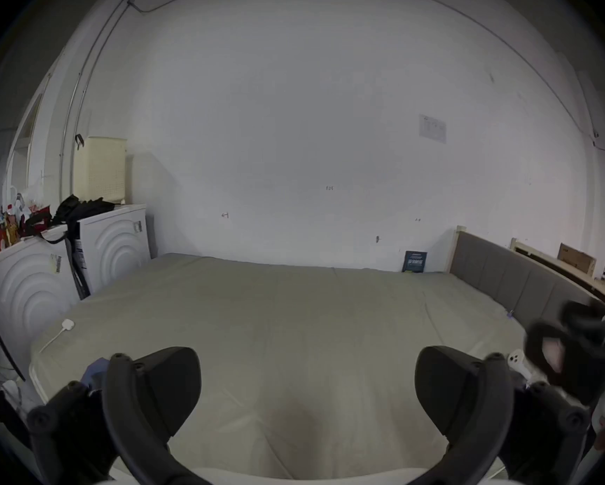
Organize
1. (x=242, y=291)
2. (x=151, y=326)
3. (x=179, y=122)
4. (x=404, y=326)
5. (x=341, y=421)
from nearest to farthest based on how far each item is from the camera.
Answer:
(x=341, y=421) → (x=151, y=326) → (x=404, y=326) → (x=242, y=291) → (x=179, y=122)

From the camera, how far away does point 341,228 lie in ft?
3.966

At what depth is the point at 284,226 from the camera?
1.219 metres

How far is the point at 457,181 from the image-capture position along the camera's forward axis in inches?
42.40

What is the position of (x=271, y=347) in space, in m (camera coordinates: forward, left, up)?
(0.511, 0.090, -0.298)

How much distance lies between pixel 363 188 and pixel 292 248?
22.90 inches

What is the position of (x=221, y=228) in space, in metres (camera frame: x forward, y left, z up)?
(1.243, 0.536, 0.093)

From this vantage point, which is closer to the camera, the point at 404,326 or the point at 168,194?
the point at 404,326

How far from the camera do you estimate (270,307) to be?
2.340ft

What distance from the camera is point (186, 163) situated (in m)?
1.144

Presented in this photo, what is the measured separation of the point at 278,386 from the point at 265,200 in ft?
3.322

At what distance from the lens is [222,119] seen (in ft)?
3.508

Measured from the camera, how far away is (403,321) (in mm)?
652

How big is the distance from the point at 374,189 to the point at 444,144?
0.641m

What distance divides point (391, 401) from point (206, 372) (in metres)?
0.456

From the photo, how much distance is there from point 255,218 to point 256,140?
48.4cm

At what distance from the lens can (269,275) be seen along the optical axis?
1.003 metres

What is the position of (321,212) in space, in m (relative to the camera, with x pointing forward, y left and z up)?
(1.191, -0.113, 0.181)

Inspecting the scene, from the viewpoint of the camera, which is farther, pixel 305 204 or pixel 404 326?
pixel 305 204

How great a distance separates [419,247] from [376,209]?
41.9 centimetres

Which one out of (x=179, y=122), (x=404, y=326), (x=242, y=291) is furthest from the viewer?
(x=179, y=122)

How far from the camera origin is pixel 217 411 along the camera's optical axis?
294 millimetres

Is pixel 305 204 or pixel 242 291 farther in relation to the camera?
pixel 305 204
